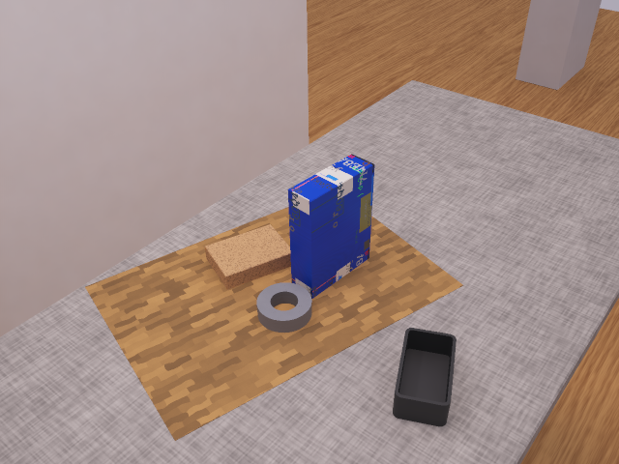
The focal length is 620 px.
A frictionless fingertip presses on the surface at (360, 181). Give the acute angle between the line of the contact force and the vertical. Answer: 90 degrees
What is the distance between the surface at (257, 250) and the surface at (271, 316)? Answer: 11.5 cm
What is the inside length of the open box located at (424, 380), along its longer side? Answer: 8.7 cm
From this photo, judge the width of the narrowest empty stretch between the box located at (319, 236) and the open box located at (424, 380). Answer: 12.8 cm
